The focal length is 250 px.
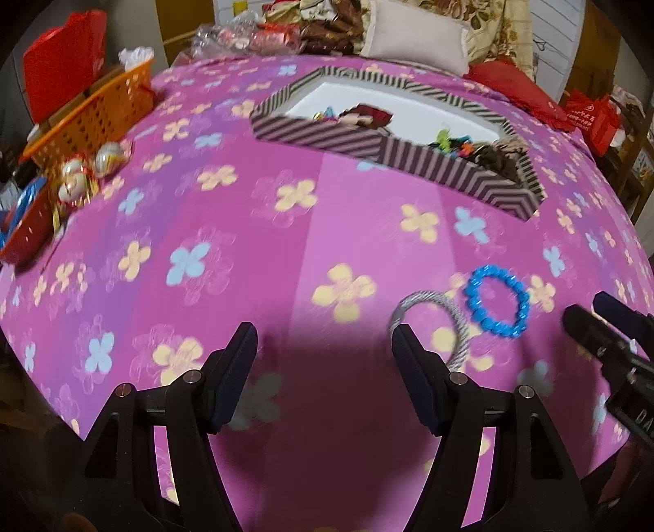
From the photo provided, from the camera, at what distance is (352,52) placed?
648 millimetres

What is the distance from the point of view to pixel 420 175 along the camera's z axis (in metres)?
0.227

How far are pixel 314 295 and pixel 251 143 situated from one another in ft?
0.664

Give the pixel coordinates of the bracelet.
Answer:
(498, 301)

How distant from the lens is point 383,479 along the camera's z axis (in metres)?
0.104

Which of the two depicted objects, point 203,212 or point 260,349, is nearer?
point 260,349

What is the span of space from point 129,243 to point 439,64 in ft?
3.259

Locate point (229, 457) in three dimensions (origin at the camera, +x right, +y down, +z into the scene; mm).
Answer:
(-55, 110, 109)

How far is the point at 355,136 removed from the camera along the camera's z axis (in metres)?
0.215

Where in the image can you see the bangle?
[429, 323]

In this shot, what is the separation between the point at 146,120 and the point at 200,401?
20.63 inches

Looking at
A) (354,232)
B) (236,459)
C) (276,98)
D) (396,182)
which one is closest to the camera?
(236,459)

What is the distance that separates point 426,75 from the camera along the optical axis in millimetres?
440

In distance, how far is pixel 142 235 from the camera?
19.1 centimetres

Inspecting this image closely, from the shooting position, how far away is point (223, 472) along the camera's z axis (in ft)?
0.338

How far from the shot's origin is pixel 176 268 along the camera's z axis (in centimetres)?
17.3

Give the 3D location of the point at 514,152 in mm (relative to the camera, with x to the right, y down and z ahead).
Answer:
(239, -144, 224)

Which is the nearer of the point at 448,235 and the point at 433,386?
the point at 433,386

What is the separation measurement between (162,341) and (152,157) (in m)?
0.261
